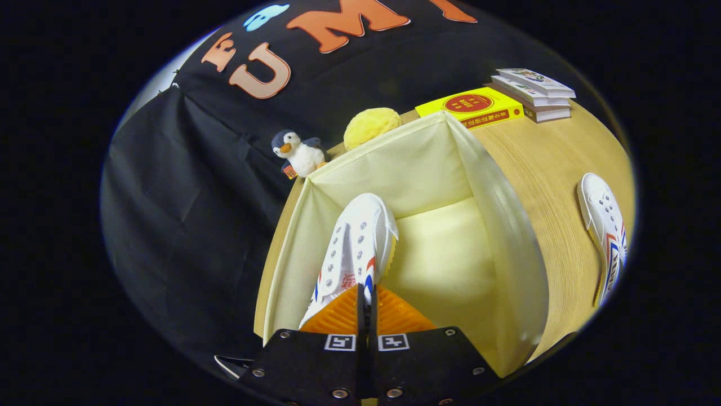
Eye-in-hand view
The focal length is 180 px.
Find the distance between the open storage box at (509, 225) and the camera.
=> Around 0.080 m.
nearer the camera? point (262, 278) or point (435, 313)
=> Point (435, 313).
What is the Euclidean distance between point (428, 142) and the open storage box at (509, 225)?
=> Around 0.125 m.
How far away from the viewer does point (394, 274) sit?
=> Around 0.242 m.
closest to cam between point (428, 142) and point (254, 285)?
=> Point (428, 142).
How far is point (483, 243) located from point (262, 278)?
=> Around 0.547 m.
